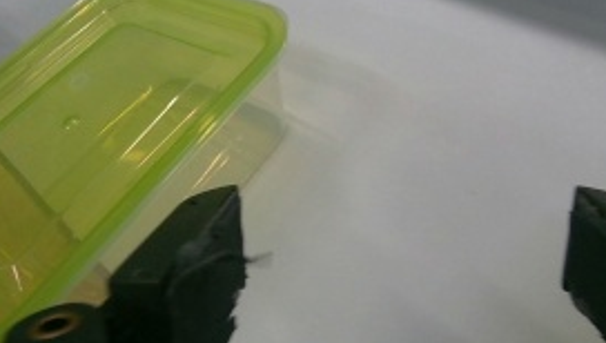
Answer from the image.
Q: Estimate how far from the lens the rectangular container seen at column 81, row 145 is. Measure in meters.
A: 0.236 meters
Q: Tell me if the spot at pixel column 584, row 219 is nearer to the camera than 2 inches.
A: no
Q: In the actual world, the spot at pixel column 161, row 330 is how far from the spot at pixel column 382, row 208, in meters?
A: 0.127 meters
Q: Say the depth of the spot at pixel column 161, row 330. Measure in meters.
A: 0.069 meters
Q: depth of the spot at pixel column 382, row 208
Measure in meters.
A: 0.186 meters
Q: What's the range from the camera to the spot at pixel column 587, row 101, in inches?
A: 7.5 inches
